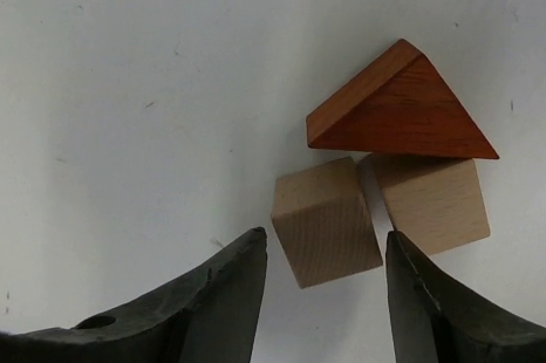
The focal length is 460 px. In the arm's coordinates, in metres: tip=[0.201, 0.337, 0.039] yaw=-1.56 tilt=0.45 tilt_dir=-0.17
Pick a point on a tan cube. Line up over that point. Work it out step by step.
Tan cube: pixel (322, 221)
Where the gripper would land: (324, 240)
Error right in the image ≈ -0.001 m
Error up in the image ≈ 0.008 m
Image right, in the arm's axes = (cos(yaw), sin(yaw)) = (cos(-1.56), sin(-1.56)) = (0.011, -1.000)
Image up, in the arm's axes = (-sin(yaw), cos(yaw)) = (1.000, 0.011)
Move = error right × image right + error up × image up = -0.001 × (0.011, -1.000) + 0.008 × (1.000, 0.011) = (0.008, 0.001) m
Goal = tip + move = (0.201, 0.337) + (0.008, 0.001) = (0.209, 0.338) m
Distance to move = √(0.008² + 0.001²) = 0.008 m
Lined up before the move (within 0.02 m)? 0.008 < 0.02, so yes
